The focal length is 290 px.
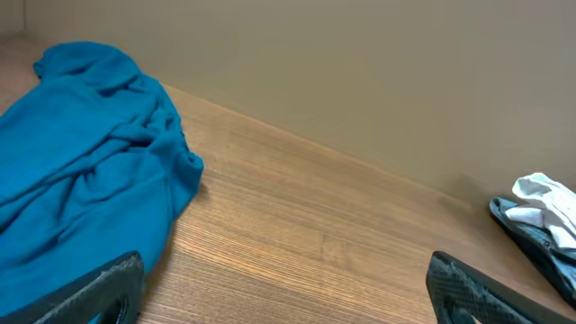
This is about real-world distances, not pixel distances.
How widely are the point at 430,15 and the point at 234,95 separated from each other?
386 mm

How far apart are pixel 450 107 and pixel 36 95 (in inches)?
25.88

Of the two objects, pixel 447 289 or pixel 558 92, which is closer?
pixel 447 289

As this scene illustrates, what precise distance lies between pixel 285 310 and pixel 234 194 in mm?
165

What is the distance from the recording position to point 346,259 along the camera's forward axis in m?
0.365

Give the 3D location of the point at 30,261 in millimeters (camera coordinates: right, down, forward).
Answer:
(-197, 75, 220)

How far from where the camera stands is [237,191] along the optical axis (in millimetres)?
397

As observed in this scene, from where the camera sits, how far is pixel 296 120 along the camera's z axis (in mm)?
616

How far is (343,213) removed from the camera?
1.463 feet

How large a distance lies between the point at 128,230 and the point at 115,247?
0.72 inches

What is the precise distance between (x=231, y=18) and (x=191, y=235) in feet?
1.330

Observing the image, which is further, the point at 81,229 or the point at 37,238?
the point at 81,229

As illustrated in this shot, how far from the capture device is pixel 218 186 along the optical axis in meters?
0.390

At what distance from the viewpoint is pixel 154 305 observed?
0.773ft

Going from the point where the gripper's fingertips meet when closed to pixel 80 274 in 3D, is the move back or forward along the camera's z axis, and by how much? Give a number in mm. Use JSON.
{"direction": "forward", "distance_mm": 127}

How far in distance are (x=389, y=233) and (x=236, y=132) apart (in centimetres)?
31.2

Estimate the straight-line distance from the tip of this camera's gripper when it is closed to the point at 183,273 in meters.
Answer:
0.210

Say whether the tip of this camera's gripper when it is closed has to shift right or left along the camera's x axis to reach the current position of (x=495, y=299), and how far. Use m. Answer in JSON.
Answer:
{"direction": "right", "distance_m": 0.048}

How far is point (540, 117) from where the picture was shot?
551mm

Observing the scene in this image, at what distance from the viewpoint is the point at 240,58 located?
56.3 centimetres

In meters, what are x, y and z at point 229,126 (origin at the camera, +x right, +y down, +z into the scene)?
(-0.110, -0.068, 0.549)

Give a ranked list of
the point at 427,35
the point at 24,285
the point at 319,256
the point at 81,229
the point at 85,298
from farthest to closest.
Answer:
the point at 427,35
the point at 319,256
the point at 81,229
the point at 24,285
the point at 85,298

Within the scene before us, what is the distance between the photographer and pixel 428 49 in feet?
1.690

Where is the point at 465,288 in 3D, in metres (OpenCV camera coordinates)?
(0.046, 0.033, 0.076)

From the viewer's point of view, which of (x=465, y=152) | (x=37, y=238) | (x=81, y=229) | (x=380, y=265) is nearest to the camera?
(x=37, y=238)

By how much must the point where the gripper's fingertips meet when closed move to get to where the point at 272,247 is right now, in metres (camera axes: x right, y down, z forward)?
(-0.018, 0.064, 0.242)

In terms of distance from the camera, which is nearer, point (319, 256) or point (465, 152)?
point (319, 256)
